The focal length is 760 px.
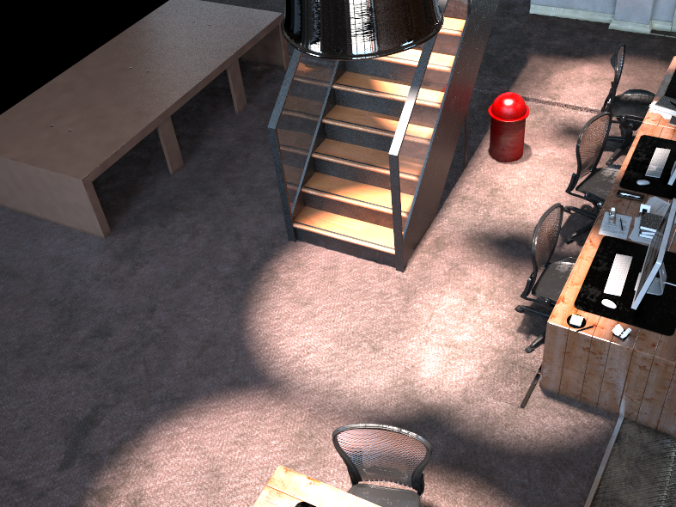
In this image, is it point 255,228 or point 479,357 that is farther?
point 255,228

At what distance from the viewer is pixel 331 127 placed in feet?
23.8

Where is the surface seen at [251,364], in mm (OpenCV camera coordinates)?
(-702, 902, 6224)

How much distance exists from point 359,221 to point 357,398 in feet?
6.16

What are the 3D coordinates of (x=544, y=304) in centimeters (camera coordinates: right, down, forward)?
(158, 39, 580)

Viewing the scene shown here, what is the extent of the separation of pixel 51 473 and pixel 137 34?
5.60 meters

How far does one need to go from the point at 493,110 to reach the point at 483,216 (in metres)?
1.16

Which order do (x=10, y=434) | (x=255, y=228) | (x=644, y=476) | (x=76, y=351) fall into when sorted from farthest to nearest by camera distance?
(x=255, y=228)
(x=76, y=351)
(x=10, y=434)
(x=644, y=476)

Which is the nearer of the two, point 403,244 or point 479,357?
point 479,357

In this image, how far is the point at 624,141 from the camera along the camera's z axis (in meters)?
7.81

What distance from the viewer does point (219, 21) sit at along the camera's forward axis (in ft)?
30.6

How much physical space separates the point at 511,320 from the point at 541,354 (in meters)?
0.43

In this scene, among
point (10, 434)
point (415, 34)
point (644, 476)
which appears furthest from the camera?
point (10, 434)

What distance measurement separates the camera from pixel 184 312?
673cm

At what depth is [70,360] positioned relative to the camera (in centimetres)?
646

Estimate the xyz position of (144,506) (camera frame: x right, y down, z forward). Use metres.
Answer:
(-1.34, 1.76, 5.37)

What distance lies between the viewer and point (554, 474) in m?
5.22

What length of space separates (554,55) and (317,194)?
422cm

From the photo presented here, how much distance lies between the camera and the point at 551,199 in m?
7.39

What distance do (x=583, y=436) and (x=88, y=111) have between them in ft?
19.0

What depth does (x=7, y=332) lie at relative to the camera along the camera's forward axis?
6.77m

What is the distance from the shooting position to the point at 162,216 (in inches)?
306
